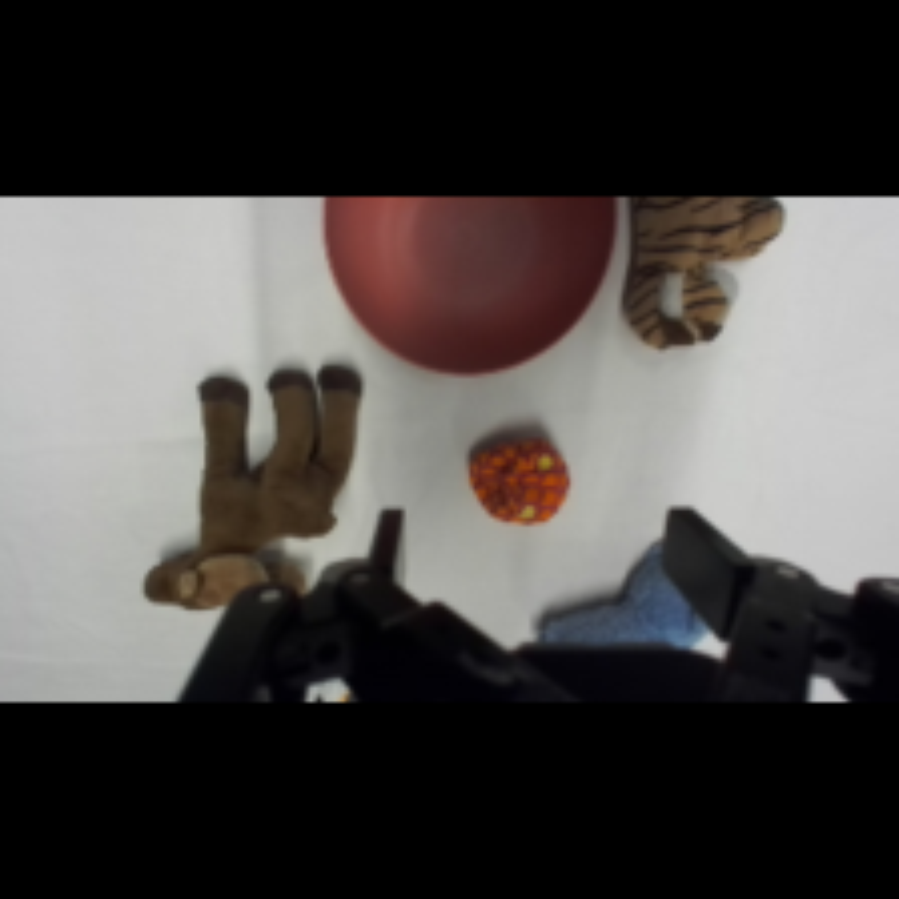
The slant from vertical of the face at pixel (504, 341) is 30 deg.
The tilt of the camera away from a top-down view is 19 deg.
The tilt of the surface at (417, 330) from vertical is 31 deg.
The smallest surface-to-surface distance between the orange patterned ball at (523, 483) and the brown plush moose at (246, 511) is 9.0 centimetres.
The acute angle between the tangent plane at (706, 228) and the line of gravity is 67 deg.
